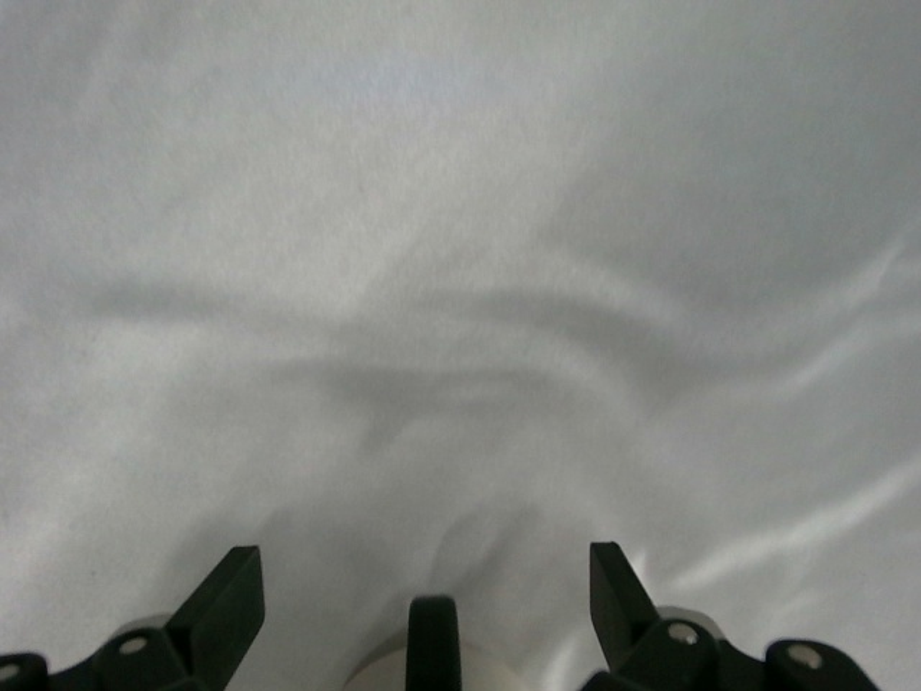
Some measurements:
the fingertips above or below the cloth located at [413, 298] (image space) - below
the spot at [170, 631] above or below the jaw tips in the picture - below
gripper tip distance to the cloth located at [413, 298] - 8.5 cm
